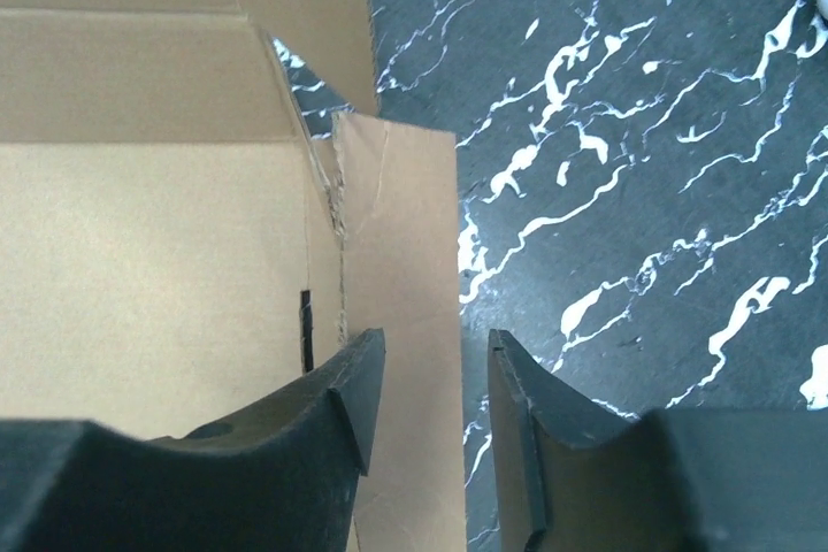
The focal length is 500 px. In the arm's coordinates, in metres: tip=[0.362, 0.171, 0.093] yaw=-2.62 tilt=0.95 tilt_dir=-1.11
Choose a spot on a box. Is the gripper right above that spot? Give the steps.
Box: at (171, 219)
Spot straight below the gripper: (430, 338)
Gap right in the picture ≈ -0.103 m
Gap up in the picture ≈ 0.047 m
Picture right, in the arm's axes = (cos(yaw), sin(yaw)) = (cos(-2.62), sin(-2.62)) = (-0.867, -0.498)
Picture up, in the arm's axes = (-sin(yaw), cos(yaw)) = (0.498, -0.867)
Move = gap right × picture right + gap up × picture up = -0.103 × (-0.867, -0.498) + 0.047 × (0.498, -0.867) = (0.113, 0.011) m
Target = tip + move = (0.362, 0.171) + (0.113, 0.011) = (0.475, 0.182) m
Distance to move = √(0.113² + 0.011²) = 0.114 m
Lined up (within 0.02 m)? 0.114 ≥ 0.02, so no
